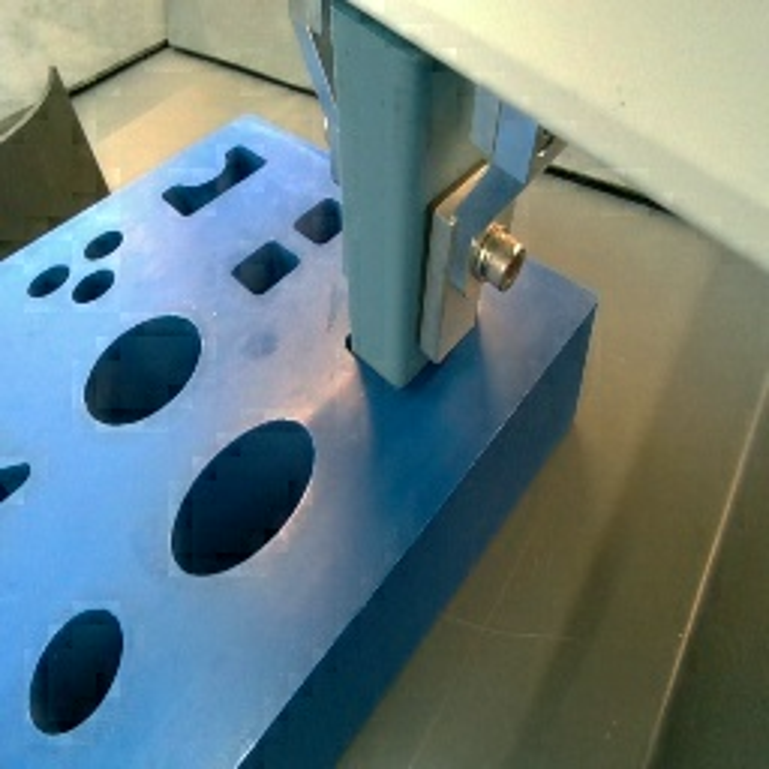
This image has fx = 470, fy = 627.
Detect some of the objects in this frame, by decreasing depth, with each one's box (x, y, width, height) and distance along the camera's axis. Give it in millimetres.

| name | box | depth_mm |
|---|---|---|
| dark gray curved part | [0, 69, 108, 189] | 324 |
| dark gray curved part | [162, 147, 102, 69] | 253 |
| blue block with holes | [0, 120, 595, 649] | 160 |

